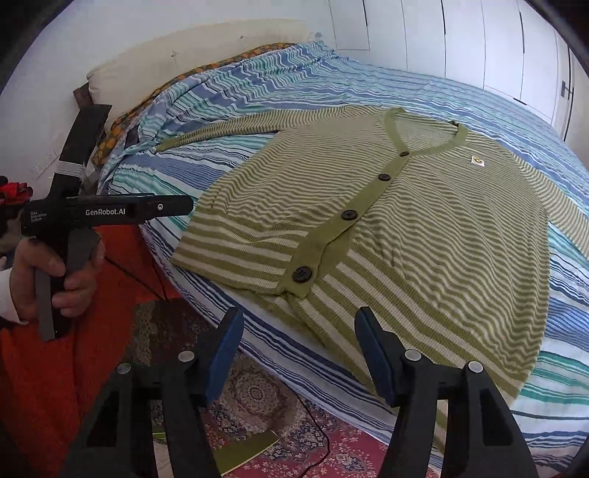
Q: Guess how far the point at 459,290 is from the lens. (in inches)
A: It's about 5.6 in away.
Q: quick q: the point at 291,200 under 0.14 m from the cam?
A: No.
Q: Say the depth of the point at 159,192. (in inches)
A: It's roughly 13.2 in from the lens.
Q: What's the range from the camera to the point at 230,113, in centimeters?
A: Maybe 58.6 cm.
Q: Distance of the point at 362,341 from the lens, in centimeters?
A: 9.7 cm or so.
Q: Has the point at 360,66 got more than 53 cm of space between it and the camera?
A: Yes.
